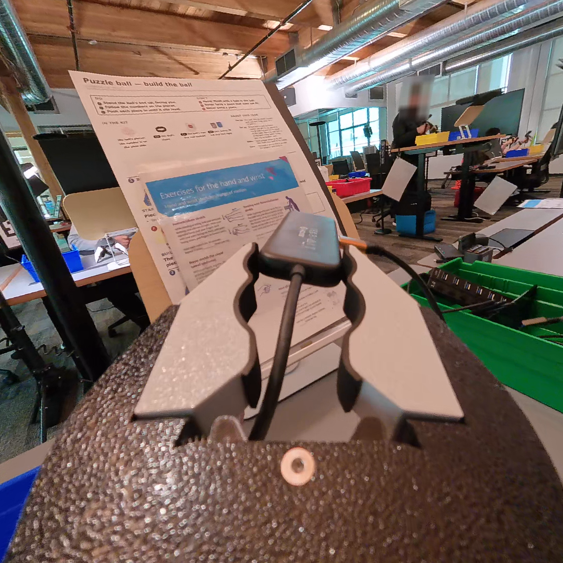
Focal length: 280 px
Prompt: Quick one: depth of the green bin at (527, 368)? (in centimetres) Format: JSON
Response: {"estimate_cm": 34.2}

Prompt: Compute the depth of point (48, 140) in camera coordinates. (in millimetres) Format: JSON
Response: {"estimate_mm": 1166}

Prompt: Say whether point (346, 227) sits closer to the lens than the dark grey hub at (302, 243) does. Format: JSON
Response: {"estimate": false}

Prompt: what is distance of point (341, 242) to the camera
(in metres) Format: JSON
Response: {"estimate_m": 0.165}

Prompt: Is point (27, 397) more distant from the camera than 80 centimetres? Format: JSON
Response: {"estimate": true}

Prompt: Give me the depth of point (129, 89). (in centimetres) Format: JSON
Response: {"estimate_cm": 39.1}

